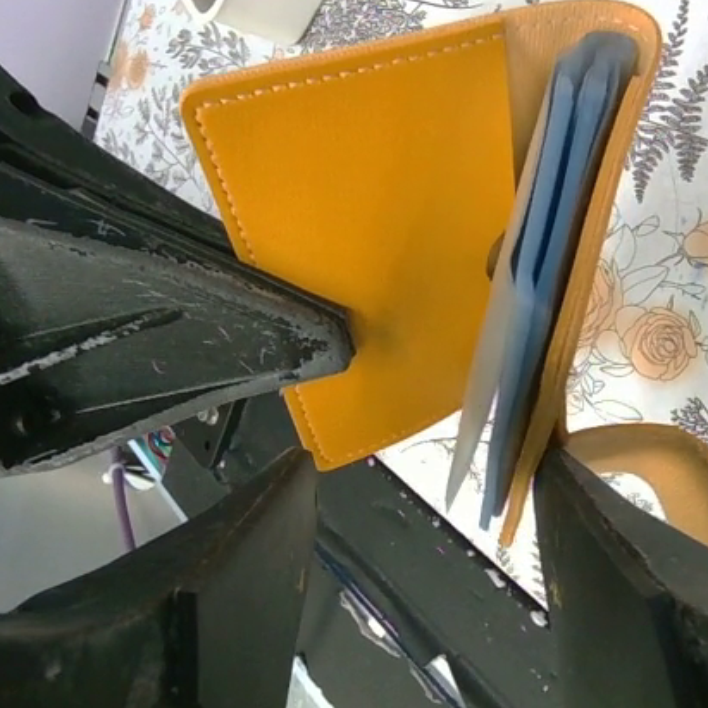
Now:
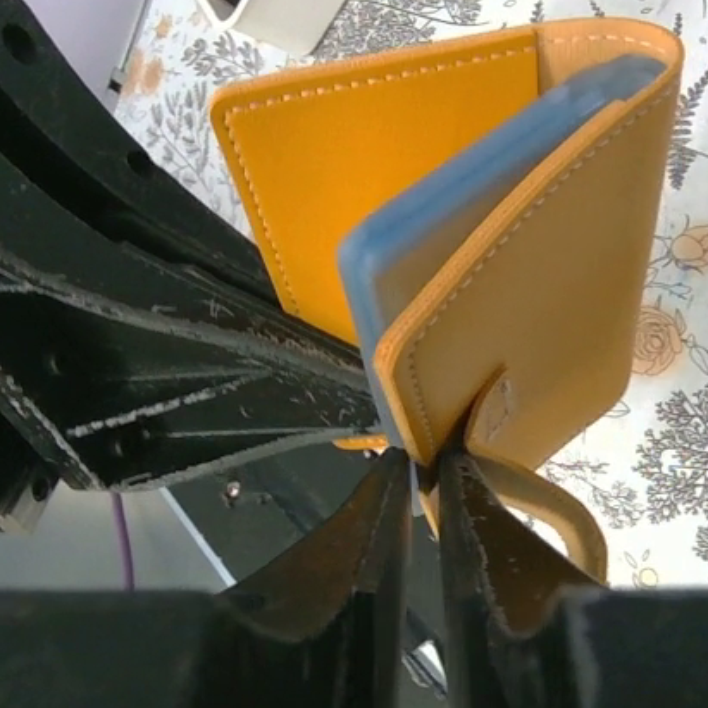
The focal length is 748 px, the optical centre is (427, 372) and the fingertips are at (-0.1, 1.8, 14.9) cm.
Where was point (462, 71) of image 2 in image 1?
[434, 62]
